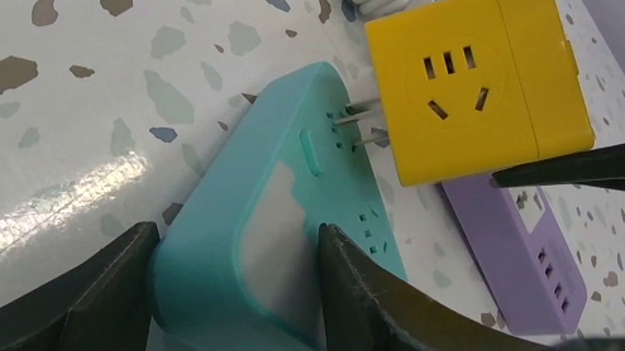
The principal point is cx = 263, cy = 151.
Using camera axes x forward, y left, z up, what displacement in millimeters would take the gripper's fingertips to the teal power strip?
(-34, -1, -2)
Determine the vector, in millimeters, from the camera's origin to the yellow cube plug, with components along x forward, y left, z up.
(156, -68, 27)
